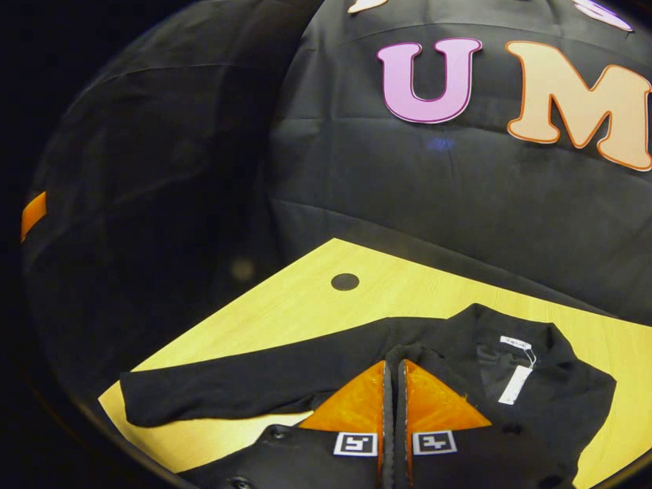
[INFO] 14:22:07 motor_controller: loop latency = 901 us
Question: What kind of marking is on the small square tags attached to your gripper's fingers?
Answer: They carry black and white square patterns that look like fiducial markers.

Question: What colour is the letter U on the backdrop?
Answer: Light purple with a darker edge

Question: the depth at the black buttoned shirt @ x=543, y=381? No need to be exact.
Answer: 20cm.

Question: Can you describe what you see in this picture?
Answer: A black garment with a white tag lies on a pale wooden table beneath your orange gripper fingers, with a dark cloth backdrop behind it bearing large colourful letters.

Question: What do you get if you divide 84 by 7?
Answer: 84 divided by 7 is 12.

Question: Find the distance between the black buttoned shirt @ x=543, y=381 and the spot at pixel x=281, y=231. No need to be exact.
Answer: 109cm.

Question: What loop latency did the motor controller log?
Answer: The logged loop latency was 901 us.

